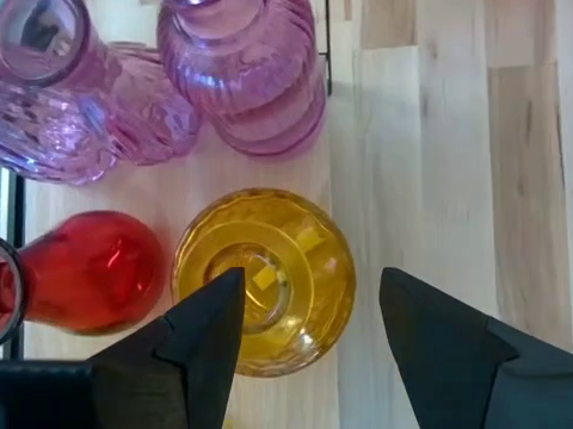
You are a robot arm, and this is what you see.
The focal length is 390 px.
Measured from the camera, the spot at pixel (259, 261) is 0.127 meters away.
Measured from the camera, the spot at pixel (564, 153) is 0.248 meters away.
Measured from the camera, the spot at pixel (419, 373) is 0.083 meters away.
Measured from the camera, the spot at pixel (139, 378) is 0.042 meters away.
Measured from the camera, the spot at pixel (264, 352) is 0.127 meters away.
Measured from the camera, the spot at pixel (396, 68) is 0.265 meters away.
